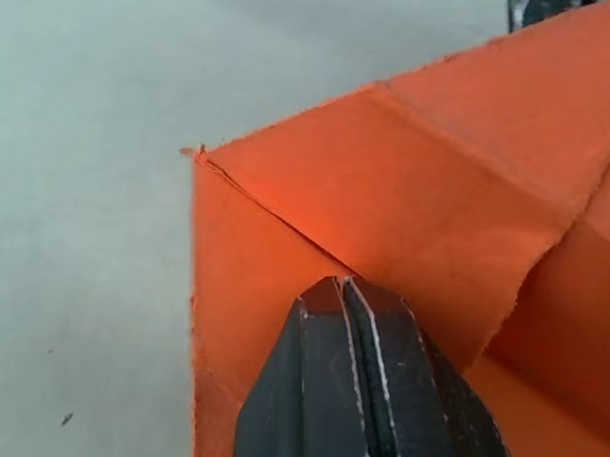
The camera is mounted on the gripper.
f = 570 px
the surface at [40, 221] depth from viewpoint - 12.6 centimetres
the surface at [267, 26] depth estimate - 18.1 centimetres
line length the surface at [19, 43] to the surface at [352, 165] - 12.4 centimetres
